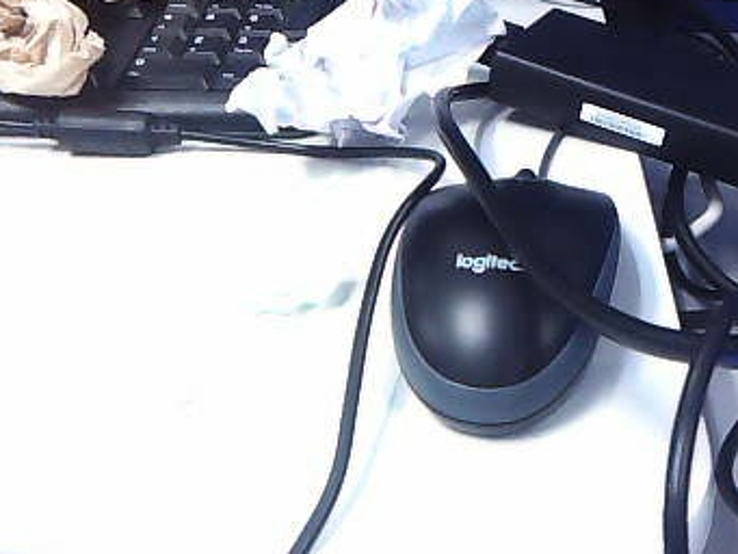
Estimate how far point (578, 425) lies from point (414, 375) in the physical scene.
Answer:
Looks like 4.3 centimeters.
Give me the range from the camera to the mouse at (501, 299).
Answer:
The mouse at (501, 299) sits about 24.2 centimeters away.
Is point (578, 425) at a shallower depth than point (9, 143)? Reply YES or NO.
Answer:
YES
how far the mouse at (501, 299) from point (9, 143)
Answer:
24.5 centimeters or so.
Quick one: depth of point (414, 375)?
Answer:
Approximately 24.9 centimeters.
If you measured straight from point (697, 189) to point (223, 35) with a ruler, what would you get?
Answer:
21.1 centimeters or so.
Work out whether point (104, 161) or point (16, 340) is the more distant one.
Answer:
My answer is point (104, 161).
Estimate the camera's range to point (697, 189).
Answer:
I'd estimate 39.5 centimeters.
